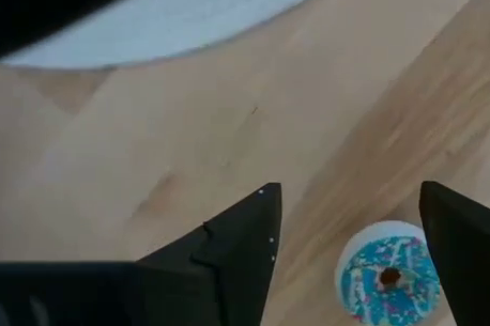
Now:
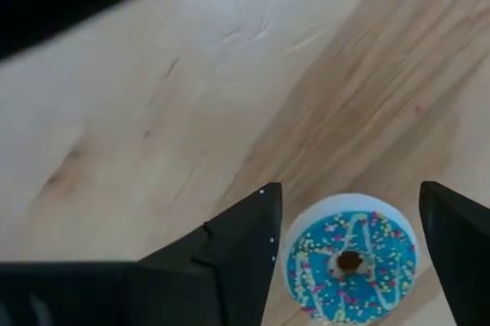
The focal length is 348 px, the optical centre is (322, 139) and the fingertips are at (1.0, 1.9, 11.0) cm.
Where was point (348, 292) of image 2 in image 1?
[390, 302]
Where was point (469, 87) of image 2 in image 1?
out of view
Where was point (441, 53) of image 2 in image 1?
[468, 110]
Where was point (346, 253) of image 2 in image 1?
[388, 269]
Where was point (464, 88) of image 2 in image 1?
[486, 137]
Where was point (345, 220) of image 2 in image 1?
[392, 243]
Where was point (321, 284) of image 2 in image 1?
[369, 296]
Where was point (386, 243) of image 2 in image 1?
[424, 262]
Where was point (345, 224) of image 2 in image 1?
[392, 247]
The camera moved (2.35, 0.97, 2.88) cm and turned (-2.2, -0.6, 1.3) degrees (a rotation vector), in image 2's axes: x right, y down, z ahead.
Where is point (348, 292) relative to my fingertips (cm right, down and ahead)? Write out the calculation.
In image 1: (390, 302)
Lens distortion: small
Without the rotation = (390, 302) rotated by (2.2, 0.6, -1.3) degrees = (396, 285)
Parallax in x = 396 − 348 = 48 px
Pixels from centre = 396 − 322 = 74 px
Depth = (focal length × move right − pixels from centre × move ahead) / parallax = (348 × 2.35 − 74 × 2.88) / 48 = (817.8 − 213.12) / 48 = 604.68 / 48 = 12.6 cm
Right of the camera = (x − centre x) × depth / focal length = (348 − 322) × 12.6 / 348 = 0.9 cm
Down from the camera = (y − centre y) × depth / focal length = (292 − 139) × 12.6 / 348 = 5.5 cm
From the fingertips = (right, down, depth) − fingertips = (0.9, 5.5, 12.6) − (1.0, 1.9, 11.0) = (-0.1, 3.6, 1.6) cm
Is that point where the fingertips would close? no
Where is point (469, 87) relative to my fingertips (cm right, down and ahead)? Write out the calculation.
In image 1: out of view, so can't triangulate
Depth by eye ≈ 12.3 cm
Right of the camera = (x − centre x) × depth / focal length = (469 − 322) × 12.3 / 348 = 5.2 cm
Down from the camera = (y − centre y) × depth / focal length = (87 − 139) × 12.3 / 348 = -1.8 cm
From the fingertips = (right, down, depth) − fingertips = (5.2, -1.8, 12.3) − (1.0, 1.9, 11.0) = (4.2, -3.7, 1.3) cm
Is that point where the fingertips would close? no
